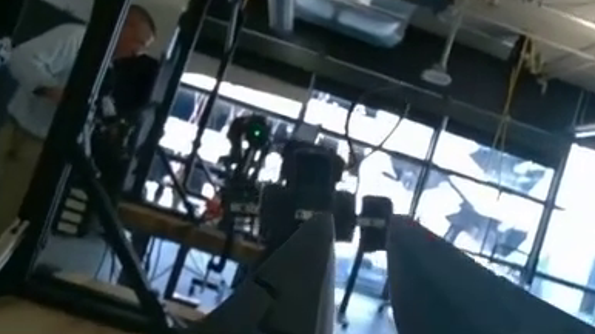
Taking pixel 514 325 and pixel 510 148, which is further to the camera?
pixel 510 148

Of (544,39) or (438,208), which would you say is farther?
(438,208)

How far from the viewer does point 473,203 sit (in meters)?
4.624

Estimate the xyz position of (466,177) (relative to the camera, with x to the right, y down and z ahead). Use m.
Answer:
(1.595, 0.100, 4.671)

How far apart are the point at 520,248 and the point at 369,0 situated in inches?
103.76

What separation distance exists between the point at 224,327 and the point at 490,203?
16.107 feet

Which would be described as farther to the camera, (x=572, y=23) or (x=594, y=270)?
(x=594, y=270)

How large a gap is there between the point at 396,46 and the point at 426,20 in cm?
39.4

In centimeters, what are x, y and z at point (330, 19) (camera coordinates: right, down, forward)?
(32.1, -141.4, 476.5)

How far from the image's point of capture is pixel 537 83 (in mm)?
4723

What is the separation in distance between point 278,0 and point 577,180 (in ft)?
10.543

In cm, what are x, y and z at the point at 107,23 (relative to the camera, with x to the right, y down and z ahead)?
(-27.8, -21.0, 74.5)

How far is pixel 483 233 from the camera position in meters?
4.594

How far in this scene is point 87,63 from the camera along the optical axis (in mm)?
744

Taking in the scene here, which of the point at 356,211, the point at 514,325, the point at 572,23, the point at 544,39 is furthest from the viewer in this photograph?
the point at 544,39

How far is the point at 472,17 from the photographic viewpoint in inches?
169.96

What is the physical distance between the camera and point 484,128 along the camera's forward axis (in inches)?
185.44

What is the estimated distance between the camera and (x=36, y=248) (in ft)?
2.417

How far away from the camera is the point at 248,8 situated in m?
4.946

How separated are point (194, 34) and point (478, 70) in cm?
267.1

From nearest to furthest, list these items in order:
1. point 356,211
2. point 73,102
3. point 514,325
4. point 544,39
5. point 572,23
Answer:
point 514,325 → point 356,211 → point 73,102 → point 572,23 → point 544,39

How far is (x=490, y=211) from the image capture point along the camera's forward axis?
4.606 m
